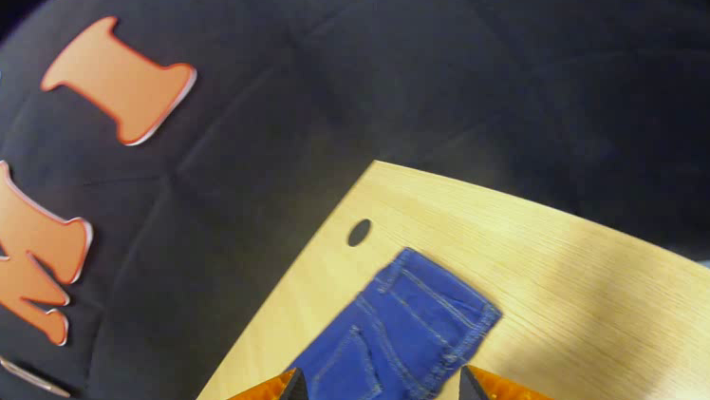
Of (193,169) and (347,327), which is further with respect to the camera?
(193,169)

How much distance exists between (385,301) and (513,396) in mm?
237

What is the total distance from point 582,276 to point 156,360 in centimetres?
77.2

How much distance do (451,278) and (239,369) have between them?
47.6 cm

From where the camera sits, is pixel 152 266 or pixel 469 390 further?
pixel 152 266

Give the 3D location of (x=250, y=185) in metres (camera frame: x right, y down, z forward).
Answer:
(-0.192, -0.034, 0.537)

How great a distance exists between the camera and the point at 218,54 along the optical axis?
0.441 metres

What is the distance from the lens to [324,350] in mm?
330

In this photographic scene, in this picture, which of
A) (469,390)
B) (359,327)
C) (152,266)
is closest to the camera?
(469,390)

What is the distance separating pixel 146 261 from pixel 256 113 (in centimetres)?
36.5

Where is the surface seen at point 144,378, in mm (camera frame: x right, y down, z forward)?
(-511, 437, 460)

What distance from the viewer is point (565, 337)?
152 mm

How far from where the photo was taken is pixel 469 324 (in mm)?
216

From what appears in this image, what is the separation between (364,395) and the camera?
227mm

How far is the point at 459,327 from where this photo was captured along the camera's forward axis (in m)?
0.221

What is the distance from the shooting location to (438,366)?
20.4 centimetres

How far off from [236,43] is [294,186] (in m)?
0.338

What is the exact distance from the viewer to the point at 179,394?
50.2cm

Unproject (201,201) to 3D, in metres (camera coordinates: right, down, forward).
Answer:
(-0.273, -0.005, 0.494)

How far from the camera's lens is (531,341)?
170 mm

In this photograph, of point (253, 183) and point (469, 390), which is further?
point (253, 183)

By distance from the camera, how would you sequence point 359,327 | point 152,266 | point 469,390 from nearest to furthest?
point 469,390 → point 359,327 → point 152,266

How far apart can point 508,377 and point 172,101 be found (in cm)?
57.9
